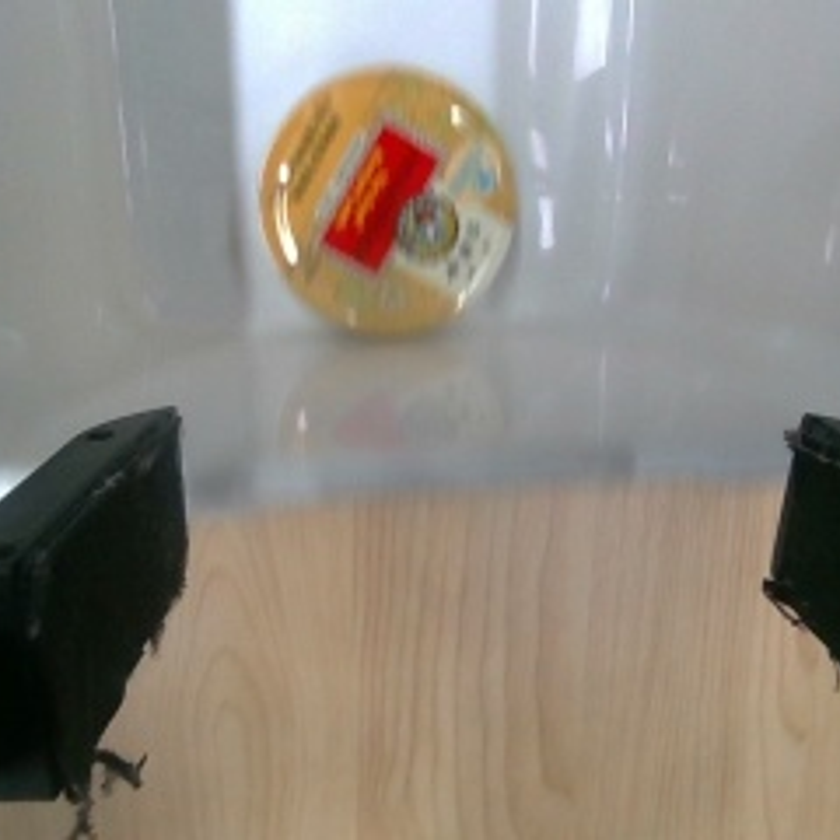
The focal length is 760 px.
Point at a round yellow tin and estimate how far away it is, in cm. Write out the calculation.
Position in the image: (386, 176)
Endpoints: (296, 293), (479, 109)
Size in the image = √((479 − 296)² + (293 − 109)²) = 260 px
Actual size ≈ 6.6 cm
Distance from the camera = focal length × actual size / size in the image = 760 × 6.6 / 260 = 19.3 cm
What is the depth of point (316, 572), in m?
0.25
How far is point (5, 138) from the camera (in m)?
0.21
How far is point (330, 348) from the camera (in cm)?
22.7
